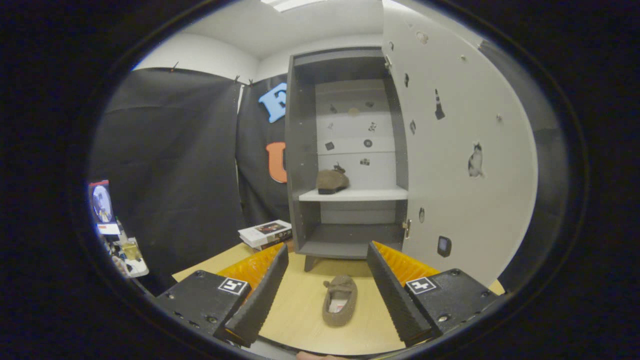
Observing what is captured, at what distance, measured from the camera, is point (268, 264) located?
96 millimetres

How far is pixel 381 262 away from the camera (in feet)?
0.30

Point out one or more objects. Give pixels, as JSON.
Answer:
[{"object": "table", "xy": [300, 320]}, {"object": "door", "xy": [450, 150]}]

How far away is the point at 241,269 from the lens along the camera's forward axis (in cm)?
8.0
